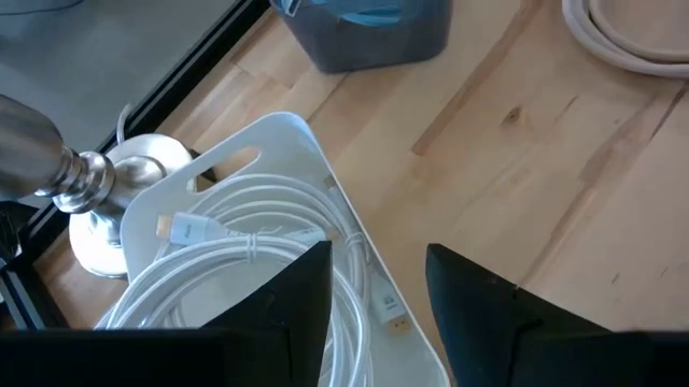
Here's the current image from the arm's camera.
Along the hand's own axes, what displacement gets it to the white bin at pixel (x=286, y=135)?
A: right: 5.1 cm; up: 1.4 cm; forward: 13.5 cm B: left: 5.1 cm; up: 1.4 cm; forward: 13.5 cm
B
